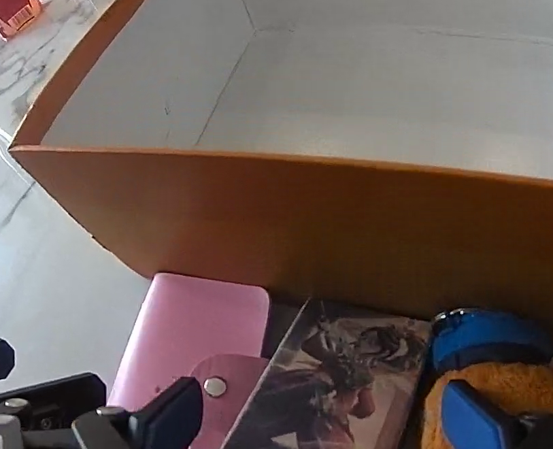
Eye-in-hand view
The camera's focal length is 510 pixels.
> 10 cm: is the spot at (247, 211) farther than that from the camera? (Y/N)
Y
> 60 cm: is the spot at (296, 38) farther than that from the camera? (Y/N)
N
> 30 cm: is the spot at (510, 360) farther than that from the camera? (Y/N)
N
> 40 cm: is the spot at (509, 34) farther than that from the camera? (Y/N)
N
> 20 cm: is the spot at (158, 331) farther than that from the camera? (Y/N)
Y
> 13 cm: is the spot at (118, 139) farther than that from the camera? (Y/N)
Y
